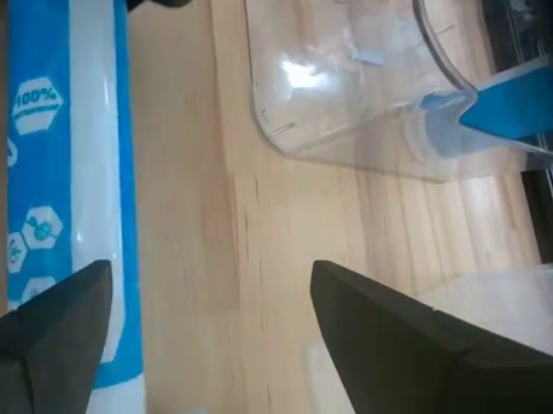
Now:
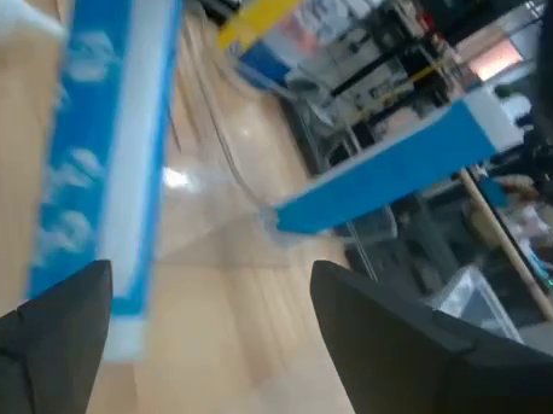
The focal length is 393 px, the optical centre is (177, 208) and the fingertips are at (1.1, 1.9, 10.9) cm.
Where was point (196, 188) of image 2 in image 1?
[333, 80]
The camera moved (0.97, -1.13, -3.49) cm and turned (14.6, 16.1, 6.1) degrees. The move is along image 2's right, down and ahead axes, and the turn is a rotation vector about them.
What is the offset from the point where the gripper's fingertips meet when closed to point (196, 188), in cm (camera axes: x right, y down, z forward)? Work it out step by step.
Same point in image 1: (333, 80)
Lens distortion: too large to triangulate
Depth by eye: about 36.7 cm
Right of the camera = (x - centre x) * depth / focal length = (196 - 177) * 36.7 / 393 = 1.8 cm
Down from the camera = (y - centre y) * depth / focal length = (188 - 208) * 36.7 / 393 = -1.9 cm
From the fingertips = (right, down, depth) - fingertips = (1.8, -1.9, 36.7) - (1.1, 1.9, 10.9) = (0.7, -3.8, 25.8) cm
Would the fingertips close on that exact spot? no
